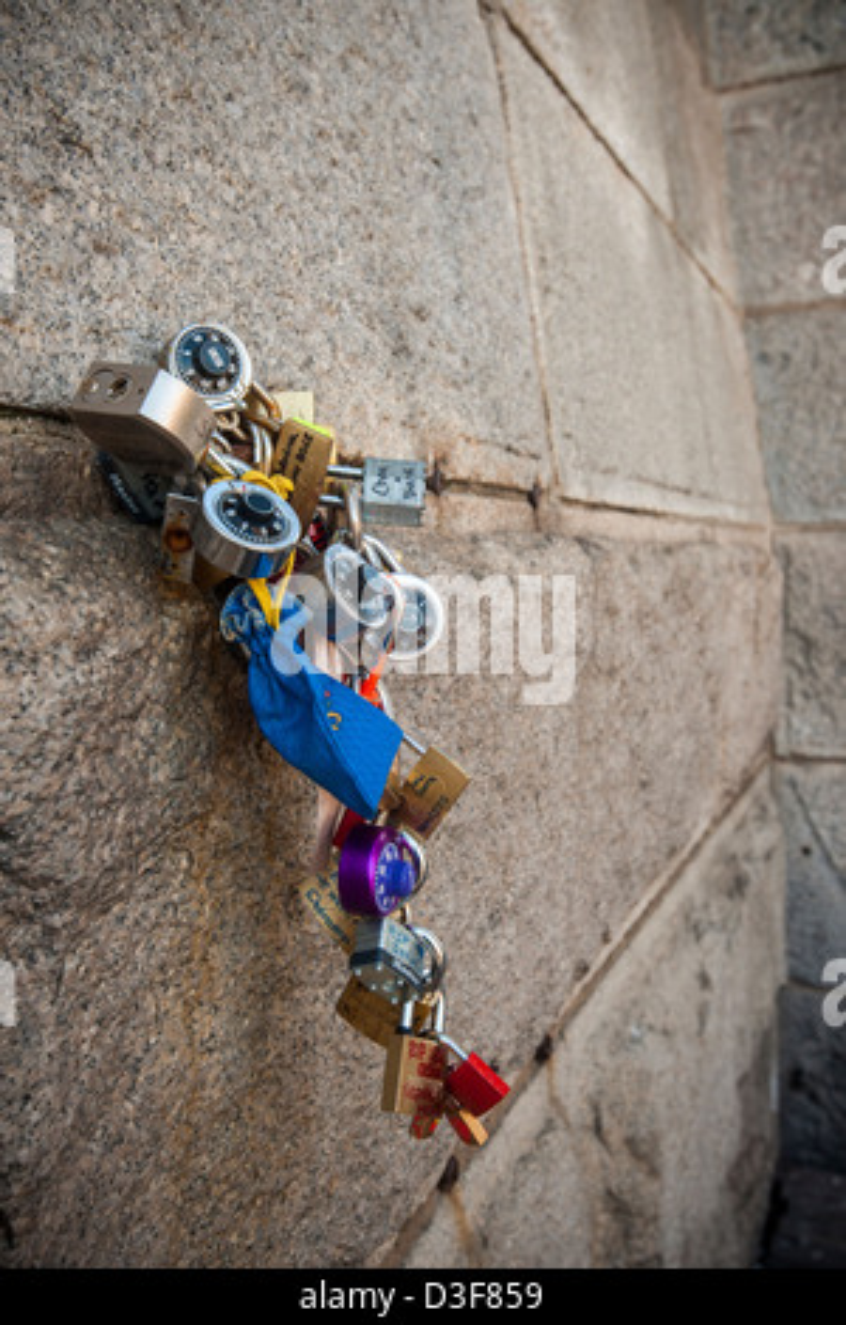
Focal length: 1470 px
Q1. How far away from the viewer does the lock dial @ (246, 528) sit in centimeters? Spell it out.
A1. sixty-one centimetres

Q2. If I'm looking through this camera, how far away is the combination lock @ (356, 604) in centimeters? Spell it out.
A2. sixty-seven centimetres

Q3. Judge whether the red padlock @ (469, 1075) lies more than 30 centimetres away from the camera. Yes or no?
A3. yes

